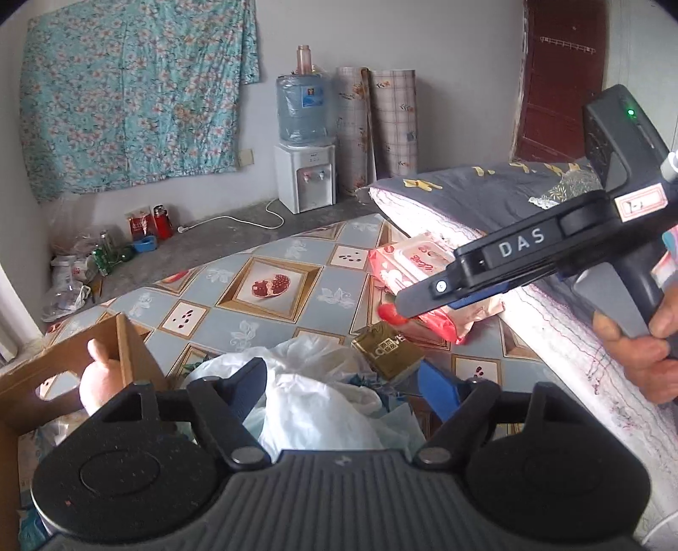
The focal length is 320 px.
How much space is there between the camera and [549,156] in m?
2.119

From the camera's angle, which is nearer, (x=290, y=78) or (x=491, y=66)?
(x=290, y=78)

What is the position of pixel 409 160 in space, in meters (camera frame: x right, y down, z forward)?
(0.414, -0.815, 1.830)

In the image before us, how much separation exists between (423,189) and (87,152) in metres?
1.674

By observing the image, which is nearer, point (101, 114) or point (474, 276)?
point (474, 276)

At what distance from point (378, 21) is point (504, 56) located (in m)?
1.249

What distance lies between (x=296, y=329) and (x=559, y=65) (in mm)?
2882

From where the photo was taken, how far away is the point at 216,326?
17.11 inches

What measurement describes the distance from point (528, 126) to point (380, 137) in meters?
1.538

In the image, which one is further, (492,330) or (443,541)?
(492,330)

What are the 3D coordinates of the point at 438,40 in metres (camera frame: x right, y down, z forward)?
(0.649, -1.696, 1.579)

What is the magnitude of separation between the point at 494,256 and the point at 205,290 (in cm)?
46.7

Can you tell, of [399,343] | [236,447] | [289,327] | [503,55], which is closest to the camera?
[236,447]

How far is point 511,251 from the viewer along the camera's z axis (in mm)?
134

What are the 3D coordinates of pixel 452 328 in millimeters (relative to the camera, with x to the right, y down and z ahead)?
(136, 47, 378)

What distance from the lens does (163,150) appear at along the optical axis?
1355mm

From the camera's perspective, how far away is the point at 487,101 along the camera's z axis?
203.5 cm

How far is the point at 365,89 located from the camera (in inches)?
59.92

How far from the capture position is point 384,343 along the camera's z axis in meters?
0.366

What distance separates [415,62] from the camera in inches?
64.20

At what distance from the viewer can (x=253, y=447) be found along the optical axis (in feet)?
0.202

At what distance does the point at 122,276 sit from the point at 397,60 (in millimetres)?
2041

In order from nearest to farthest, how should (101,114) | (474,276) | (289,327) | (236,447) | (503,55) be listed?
(236,447) < (474,276) < (289,327) < (101,114) < (503,55)
